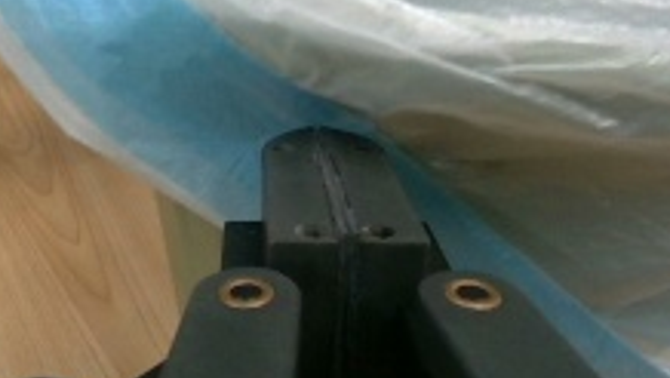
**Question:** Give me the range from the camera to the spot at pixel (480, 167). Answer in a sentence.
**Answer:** The image puts the spot at pixel (480, 167) at a depth of 4.2 in.

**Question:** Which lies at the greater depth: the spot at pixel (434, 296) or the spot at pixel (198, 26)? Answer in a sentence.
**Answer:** In terms of distance to the camera, between the spot at pixel (434, 296) and the spot at pixel (198, 26) the larger belongs to the spot at pixel (198, 26).

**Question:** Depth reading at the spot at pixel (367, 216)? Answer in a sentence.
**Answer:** The camera depth at the spot at pixel (367, 216) is 3.3 in.

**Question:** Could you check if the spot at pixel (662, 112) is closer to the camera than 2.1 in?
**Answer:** no

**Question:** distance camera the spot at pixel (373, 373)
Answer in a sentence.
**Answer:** The camera is separated from the spot at pixel (373, 373) by 3.3 in.

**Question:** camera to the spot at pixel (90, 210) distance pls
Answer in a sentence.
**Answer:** From the viewpoint of this photo, the spot at pixel (90, 210) is 12.8 in away.

